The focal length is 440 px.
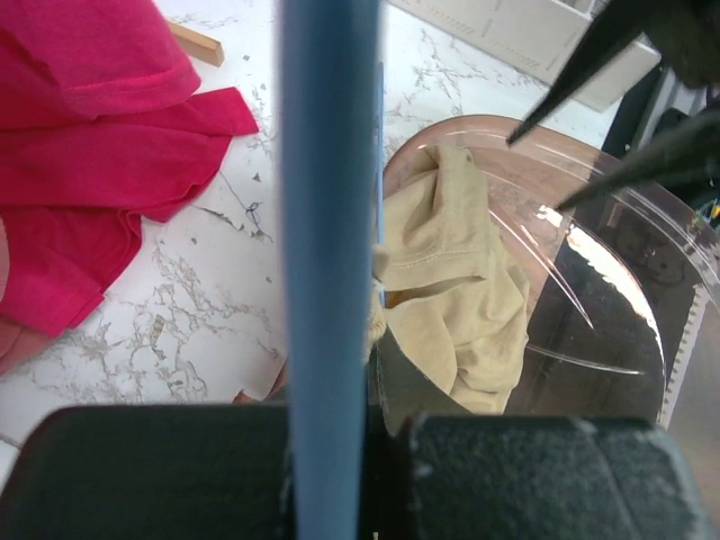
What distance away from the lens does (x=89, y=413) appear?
34 millimetres

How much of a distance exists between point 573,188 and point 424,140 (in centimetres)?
14.7

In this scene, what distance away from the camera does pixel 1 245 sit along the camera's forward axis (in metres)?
0.220

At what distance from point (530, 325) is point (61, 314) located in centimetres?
40.9

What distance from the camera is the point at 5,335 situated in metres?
0.328

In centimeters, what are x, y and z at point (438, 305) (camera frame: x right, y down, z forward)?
(5.2, 2.5, 32.3)

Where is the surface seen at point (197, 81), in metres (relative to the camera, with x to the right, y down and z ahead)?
(-0.111, -0.125, 0.288)

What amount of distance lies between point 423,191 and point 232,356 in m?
0.221

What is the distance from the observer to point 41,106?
1.024ft

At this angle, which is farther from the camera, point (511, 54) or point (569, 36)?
point (511, 54)

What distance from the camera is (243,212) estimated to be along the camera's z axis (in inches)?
16.51

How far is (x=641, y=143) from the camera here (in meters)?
0.499

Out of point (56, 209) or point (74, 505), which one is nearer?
point (74, 505)

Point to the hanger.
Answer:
(329, 225)

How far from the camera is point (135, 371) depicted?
0.375 metres

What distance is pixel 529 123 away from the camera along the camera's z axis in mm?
219

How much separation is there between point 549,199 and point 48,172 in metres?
0.445

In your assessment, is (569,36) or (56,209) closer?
(56,209)
